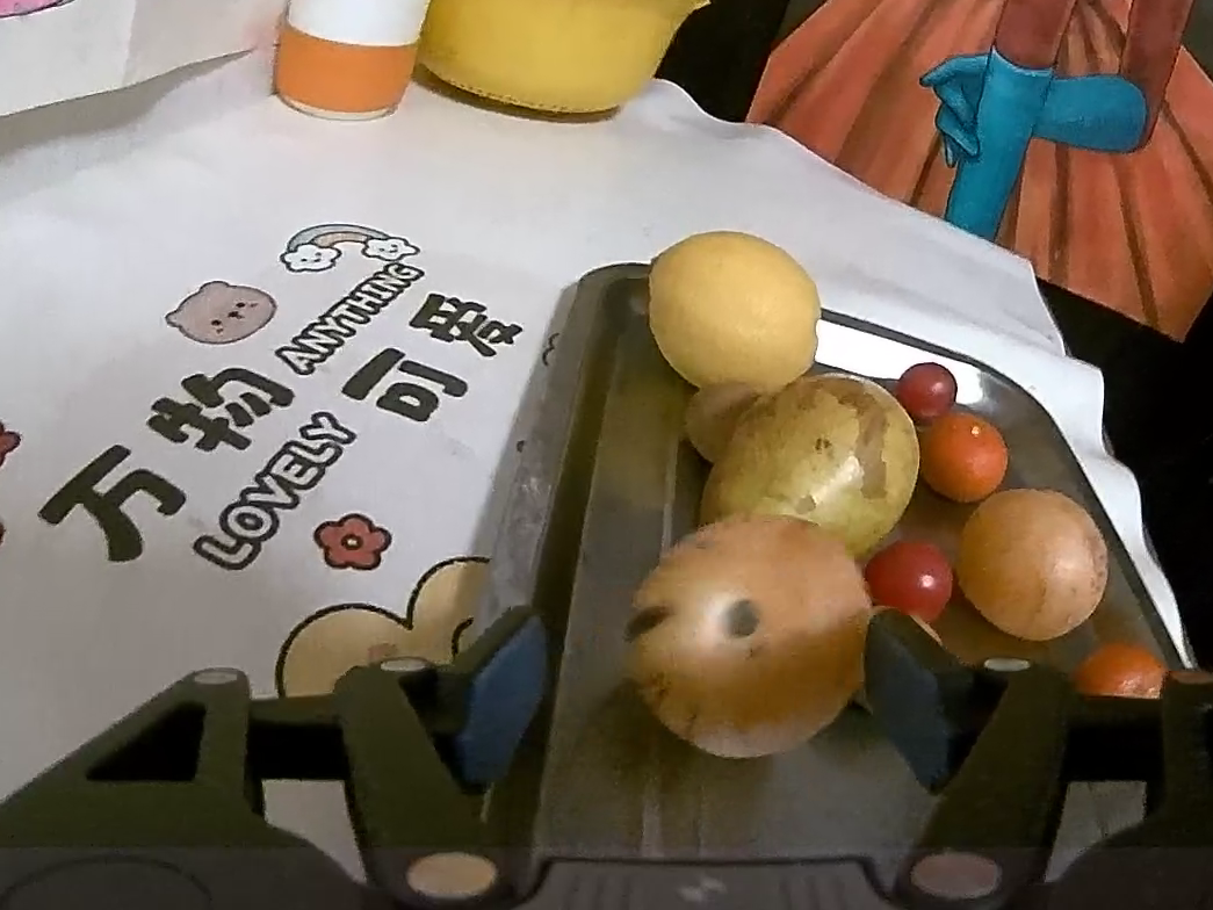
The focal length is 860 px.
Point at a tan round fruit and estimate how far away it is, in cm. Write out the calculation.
Location: (731, 307)
Edge pixels: (648, 304), (819, 317)
Size in the image = sqrt((819 - 648)**2 + (317 - 304)**2) = 171 px
Actual size ~ 5.9 cm
Distance = focal length * actual size / size in the image = 860 * 5.9 / 171 = 29.7 cm
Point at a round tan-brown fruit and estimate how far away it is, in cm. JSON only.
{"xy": [744, 636], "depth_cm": 13.3}
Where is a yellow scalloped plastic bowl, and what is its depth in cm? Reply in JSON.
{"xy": [512, 34], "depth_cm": 45.9}
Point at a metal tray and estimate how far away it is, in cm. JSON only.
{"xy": [603, 479], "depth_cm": 25.0}
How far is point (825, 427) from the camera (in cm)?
21.9
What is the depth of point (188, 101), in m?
0.35
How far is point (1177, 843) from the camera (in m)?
0.06
